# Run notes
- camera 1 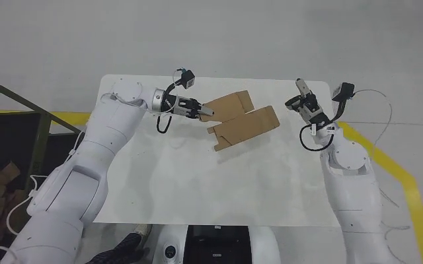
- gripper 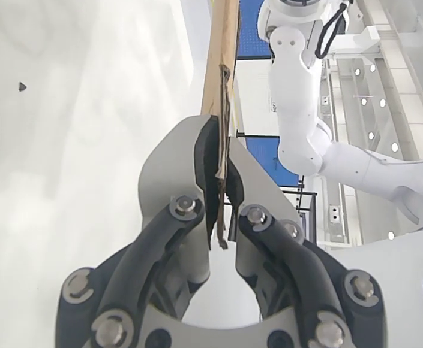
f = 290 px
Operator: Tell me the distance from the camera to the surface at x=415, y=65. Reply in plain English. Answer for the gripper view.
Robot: The photo places the surface at x=415, y=65 at a depth of 204.7 inches.
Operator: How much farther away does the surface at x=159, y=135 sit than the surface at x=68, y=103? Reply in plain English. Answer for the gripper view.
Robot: Along the viewing axis, the surface at x=159, y=135 lies beyond the surface at x=68, y=103 by 9.2 inches.
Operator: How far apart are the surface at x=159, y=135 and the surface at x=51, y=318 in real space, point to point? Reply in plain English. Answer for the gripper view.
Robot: The surface at x=159, y=135 and the surface at x=51, y=318 are 12.5 inches apart.
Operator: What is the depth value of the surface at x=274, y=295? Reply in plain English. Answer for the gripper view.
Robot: As far as I can tell, the surface at x=274, y=295 is 3.3 inches from the camera.
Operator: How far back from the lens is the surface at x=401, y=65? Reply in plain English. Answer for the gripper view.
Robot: The distance between the lens and the surface at x=401, y=65 is 211.4 inches.
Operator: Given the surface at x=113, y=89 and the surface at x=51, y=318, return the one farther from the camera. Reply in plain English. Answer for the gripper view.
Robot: As for the surface at x=113, y=89 and the surface at x=51, y=318, the farther away is the surface at x=113, y=89.
